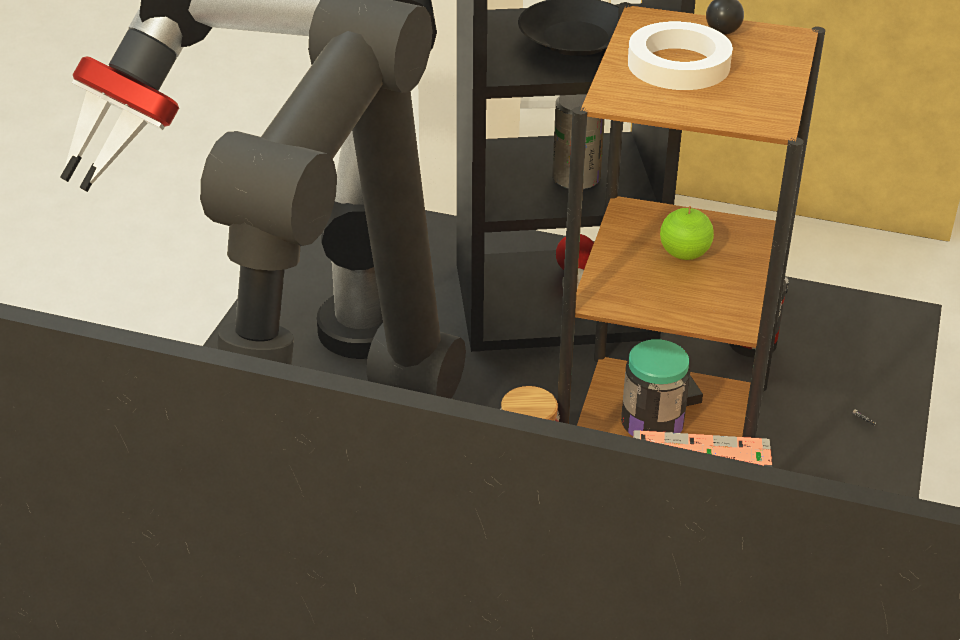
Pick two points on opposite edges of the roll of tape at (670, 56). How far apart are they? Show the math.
Physical span: about 11.1 cm
Endpoints: (628, 56), (731, 56)
Span in pixels = 731 - 628 = 103 px
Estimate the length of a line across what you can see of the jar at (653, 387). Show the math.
Physical span: about 8.1 cm
Endpoints: (624, 385), (687, 391)
Span in pixels = sqrt((687 - 624)^2 + (391 - 385)^2) = 63 px
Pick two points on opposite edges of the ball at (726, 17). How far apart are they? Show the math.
Physical span: about 4.1 cm
Endpoints: (706, 17), (743, 17)
Span in pixels = 743 - 706 = 37 px
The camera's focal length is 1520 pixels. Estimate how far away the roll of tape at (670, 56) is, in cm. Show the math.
Depth = focal length * physical span / span in pixels = 1520 * 11.1 / 103 = 163.8 cm
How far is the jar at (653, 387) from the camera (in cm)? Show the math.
Depth = focal length * physical span / span in pixels = 1520 * 8.1 / 63 = 195.4 cm
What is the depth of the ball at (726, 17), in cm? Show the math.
Depth = focal length * physical span / span in pixels = 1520 * 4.1 / 37 = 168.4 cm
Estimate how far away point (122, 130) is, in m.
1.96
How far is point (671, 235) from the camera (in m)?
1.80
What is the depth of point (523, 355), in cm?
211.9
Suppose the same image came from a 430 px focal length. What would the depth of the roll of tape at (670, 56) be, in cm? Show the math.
Depth = focal length * physical span / span in pixels = 430 * 11.1 / 103 = 46.3 cm
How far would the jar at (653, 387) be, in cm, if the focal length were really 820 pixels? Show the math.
Depth = focal length * physical span / span in pixels = 820 * 8.1 / 63 = 105.4 cm
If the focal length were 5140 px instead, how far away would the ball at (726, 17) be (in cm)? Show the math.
Depth = focal length * physical span / span in pixels = 5140 * 4.1 / 37 = 569.6 cm
